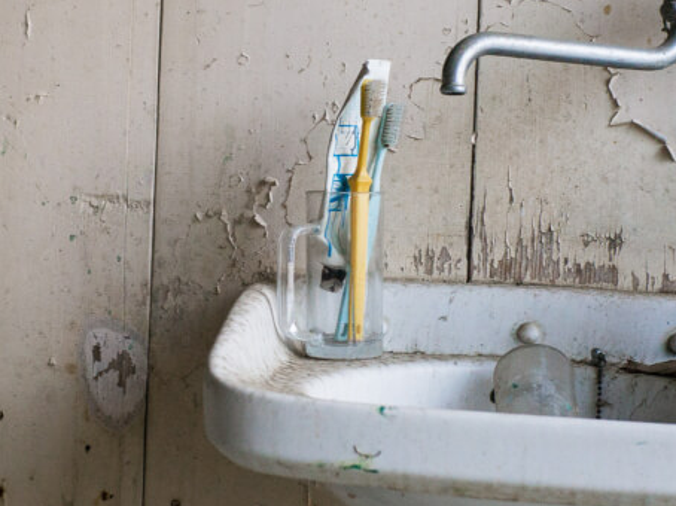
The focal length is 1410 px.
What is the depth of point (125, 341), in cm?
110.7
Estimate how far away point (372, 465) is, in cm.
77.3
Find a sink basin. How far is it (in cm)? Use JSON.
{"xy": [542, 466], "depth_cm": 75.9}
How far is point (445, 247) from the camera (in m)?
1.078
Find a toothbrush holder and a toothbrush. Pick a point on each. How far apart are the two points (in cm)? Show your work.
Toothbrush holder: pixel (329, 283), depth ≈ 99.8 cm
Toothbrush: pixel (364, 201), depth ≈ 98.1 cm
Offset in the image plane ≈ 6.3 cm
Depth offset = 99.8 - 98.1 = 1.7 cm
Straight-line distance = √(offset in the image plane² + depth offset²) = √(6.3² + 1.7²) = 6.5 cm
